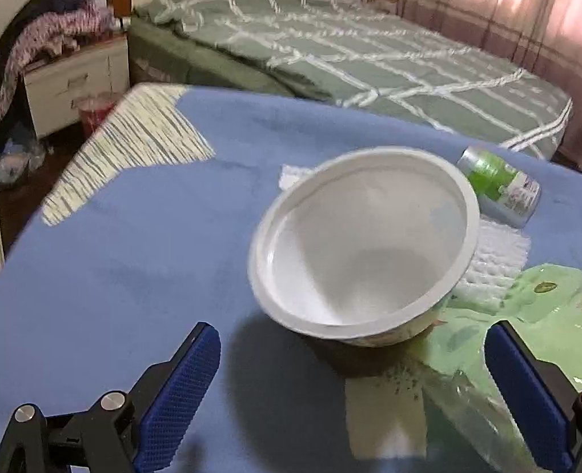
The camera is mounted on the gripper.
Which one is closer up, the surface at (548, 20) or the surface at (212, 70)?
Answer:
surface at (212, 70)
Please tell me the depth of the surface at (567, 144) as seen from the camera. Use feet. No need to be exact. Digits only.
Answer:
7
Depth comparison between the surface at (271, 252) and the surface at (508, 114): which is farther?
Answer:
surface at (508, 114)
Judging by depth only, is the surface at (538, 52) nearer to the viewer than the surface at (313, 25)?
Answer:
No
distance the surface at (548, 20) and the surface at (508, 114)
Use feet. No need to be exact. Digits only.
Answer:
7
